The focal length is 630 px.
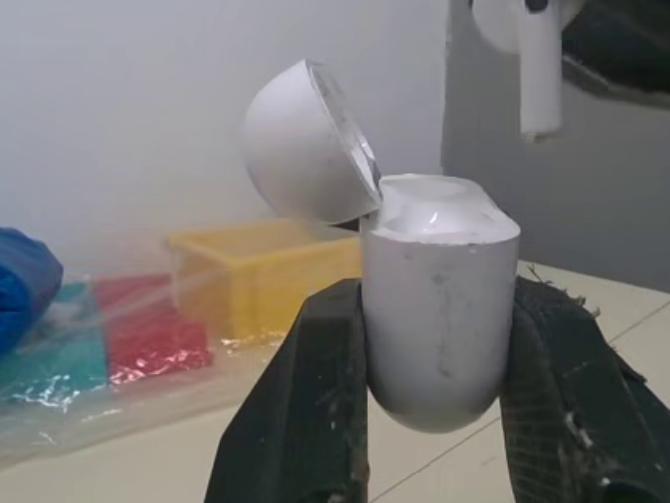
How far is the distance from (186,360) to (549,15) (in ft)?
1.363

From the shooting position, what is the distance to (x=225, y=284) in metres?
0.507

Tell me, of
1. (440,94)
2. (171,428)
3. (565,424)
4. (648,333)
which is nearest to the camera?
(565,424)

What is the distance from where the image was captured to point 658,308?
643 mm

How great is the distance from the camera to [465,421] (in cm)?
8.1

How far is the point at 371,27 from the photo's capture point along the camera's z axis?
82.9 centimetres

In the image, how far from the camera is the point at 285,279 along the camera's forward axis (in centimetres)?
53.9

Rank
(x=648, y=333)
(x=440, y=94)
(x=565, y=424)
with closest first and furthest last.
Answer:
(x=565, y=424), (x=648, y=333), (x=440, y=94)

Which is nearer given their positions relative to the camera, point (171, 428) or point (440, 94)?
point (171, 428)

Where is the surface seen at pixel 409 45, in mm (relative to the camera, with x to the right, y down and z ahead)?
(107, -295, 880)

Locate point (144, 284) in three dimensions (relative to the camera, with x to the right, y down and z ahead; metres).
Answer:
(-0.179, 0.031, 0.599)

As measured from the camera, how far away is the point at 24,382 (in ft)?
1.359

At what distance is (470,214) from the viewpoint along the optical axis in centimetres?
7.8

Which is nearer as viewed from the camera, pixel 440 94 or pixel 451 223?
pixel 451 223

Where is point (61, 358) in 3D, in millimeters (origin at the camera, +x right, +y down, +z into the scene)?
(-189, 74, 442)

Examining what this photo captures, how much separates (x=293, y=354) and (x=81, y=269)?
0.575 metres

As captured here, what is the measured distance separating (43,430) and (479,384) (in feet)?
1.173

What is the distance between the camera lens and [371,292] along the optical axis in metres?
0.082

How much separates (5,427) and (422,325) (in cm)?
37.2

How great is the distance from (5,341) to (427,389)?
0.407 meters

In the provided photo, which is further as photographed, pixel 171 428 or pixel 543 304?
pixel 171 428

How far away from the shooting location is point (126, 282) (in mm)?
603
